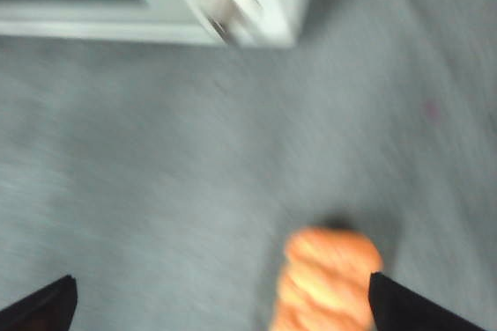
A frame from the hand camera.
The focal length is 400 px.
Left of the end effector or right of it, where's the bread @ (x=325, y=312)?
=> right
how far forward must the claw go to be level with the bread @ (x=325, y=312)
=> 8.6 centimetres
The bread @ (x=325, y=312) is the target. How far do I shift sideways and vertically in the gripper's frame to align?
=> 5.9 centimetres to the right, 7.6 centimetres down
